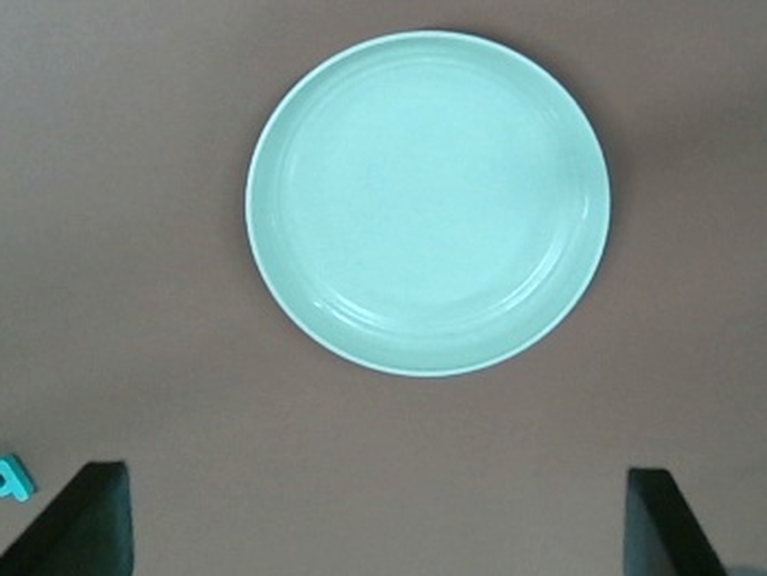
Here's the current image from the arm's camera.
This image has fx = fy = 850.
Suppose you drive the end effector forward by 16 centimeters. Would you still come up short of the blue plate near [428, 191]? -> yes
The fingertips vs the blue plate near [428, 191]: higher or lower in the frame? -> lower
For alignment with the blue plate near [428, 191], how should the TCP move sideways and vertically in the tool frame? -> right: 0.6 centimeters, then up: 1.5 centimeters
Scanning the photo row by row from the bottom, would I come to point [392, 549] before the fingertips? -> yes
